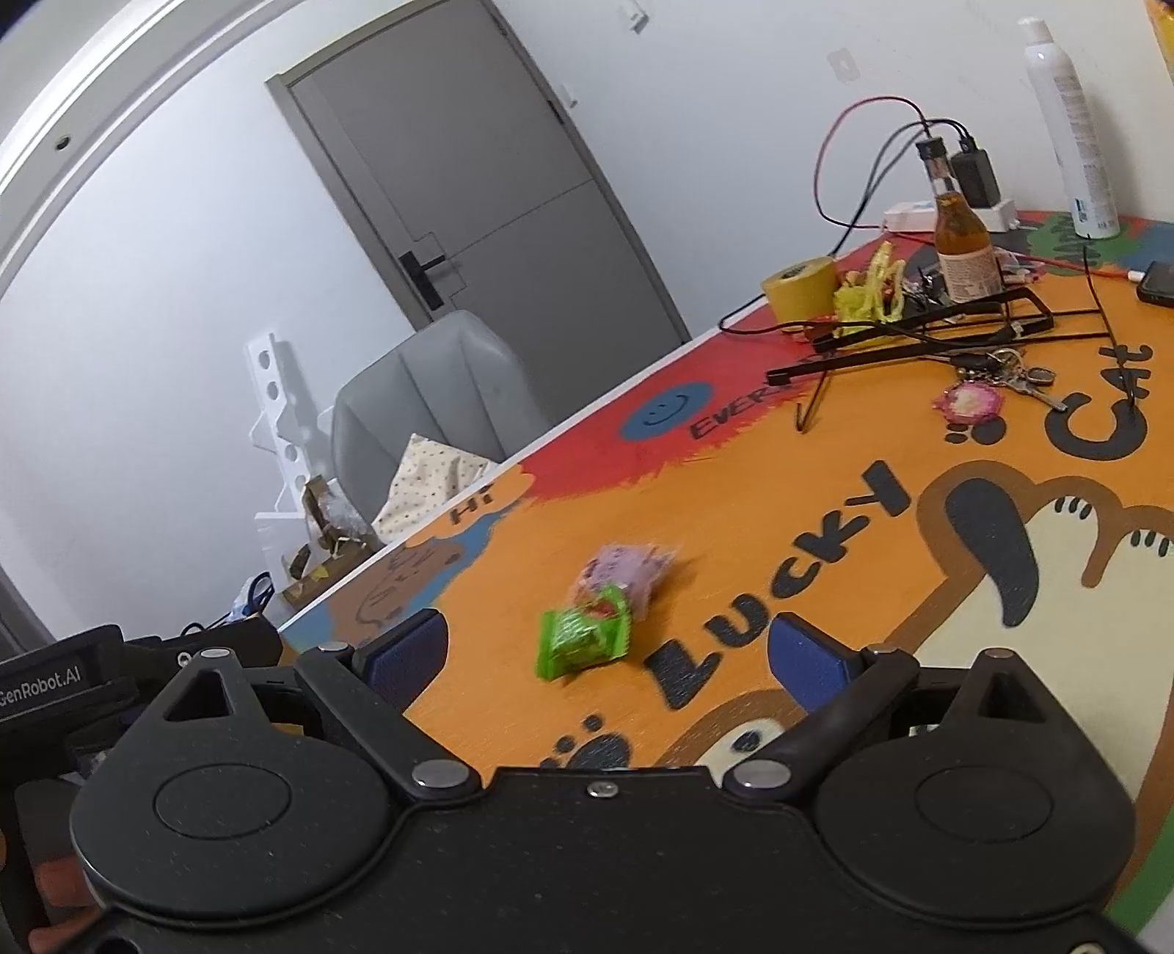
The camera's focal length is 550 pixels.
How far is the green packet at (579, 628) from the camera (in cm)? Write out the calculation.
Physical size ≈ 3.2 cm
Opposite edges: (573, 608), (591, 666)
Size in pixels = √((591 − 573)² + (666 − 608)²) = 61 px
Depth = focal length × physical size / size in pixels = 550 × 3.2 / 61 = 28.9 cm
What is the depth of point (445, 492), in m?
1.066
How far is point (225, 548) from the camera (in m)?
1.857
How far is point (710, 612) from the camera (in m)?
0.270
